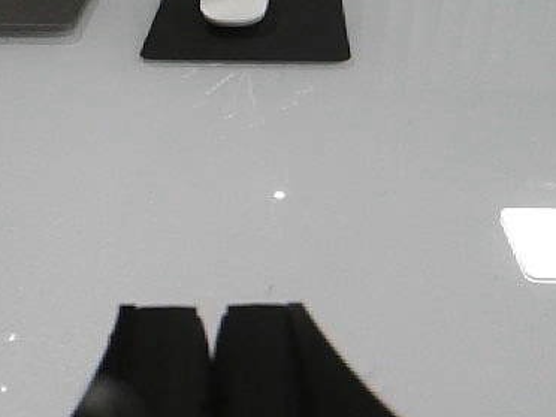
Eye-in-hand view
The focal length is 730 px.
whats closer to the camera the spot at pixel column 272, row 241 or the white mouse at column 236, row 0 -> the spot at pixel column 272, row 241
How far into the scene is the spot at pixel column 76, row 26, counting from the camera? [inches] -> 23.9 in
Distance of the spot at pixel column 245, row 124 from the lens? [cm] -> 48.3 cm
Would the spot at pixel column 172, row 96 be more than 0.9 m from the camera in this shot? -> no
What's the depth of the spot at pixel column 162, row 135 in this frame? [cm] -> 46.9 cm
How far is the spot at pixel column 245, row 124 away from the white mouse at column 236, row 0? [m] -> 0.175 m
